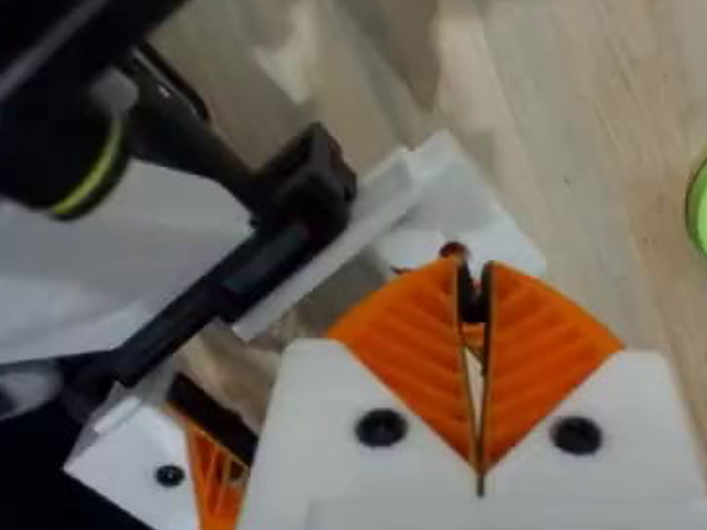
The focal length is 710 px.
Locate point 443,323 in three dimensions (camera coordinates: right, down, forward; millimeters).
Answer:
(20, 13, 155)

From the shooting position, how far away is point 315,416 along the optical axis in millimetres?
126

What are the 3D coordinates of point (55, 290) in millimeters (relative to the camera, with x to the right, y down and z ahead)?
(-74, 6, 193)

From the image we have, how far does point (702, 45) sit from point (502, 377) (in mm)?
339

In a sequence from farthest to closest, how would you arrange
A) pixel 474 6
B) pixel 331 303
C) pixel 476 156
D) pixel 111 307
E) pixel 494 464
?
pixel 331 303, pixel 476 156, pixel 474 6, pixel 111 307, pixel 494 464

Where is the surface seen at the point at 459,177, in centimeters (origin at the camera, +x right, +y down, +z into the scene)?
(3.3, -2.7, 21.6)

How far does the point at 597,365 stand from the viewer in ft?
0.380

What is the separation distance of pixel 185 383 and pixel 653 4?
0.999 feet

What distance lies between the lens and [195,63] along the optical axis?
0.380 m

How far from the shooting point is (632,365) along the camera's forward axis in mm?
115

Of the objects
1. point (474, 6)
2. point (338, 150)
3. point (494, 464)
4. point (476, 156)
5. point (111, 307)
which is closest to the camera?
point (494, 464)

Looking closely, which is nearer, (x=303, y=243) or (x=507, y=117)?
(x=303, y=243)

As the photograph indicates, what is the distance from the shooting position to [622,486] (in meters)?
0.092

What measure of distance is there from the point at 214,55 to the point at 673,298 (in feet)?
1.016

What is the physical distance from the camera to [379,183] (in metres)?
0.227

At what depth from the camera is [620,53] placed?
0.375m

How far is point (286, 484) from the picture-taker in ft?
0.367

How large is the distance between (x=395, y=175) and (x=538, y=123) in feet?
0.648

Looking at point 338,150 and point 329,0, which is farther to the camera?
point 329,0

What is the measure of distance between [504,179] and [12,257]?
0.284m

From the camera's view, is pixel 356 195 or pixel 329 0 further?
pixel 329 0

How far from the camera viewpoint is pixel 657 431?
10.1 centimetres

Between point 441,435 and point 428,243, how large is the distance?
0.112 meters
